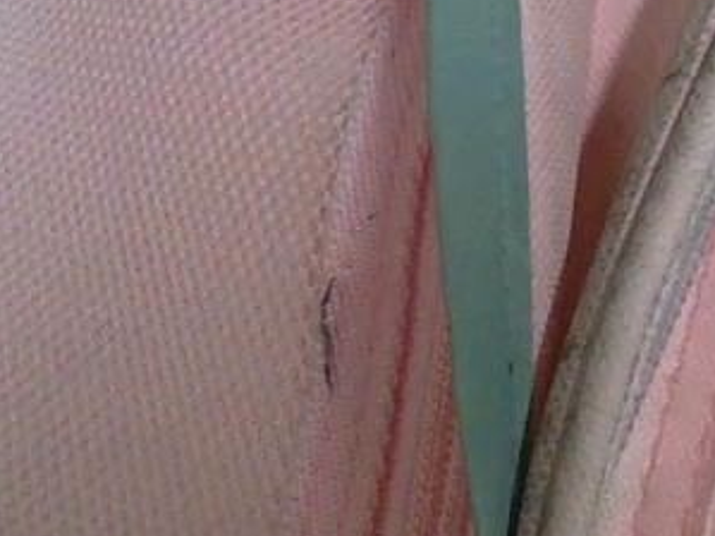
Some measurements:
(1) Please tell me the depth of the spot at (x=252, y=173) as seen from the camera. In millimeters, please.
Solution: 127 millimeters
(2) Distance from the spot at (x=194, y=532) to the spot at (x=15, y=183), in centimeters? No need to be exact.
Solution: 6 centimeters
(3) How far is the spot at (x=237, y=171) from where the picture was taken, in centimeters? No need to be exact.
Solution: 13 centimeters
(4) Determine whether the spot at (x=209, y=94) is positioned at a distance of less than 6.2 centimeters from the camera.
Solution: No
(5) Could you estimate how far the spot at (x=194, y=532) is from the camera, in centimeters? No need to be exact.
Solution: 11 centimeters
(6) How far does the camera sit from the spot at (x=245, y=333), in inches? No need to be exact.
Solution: 5 inches
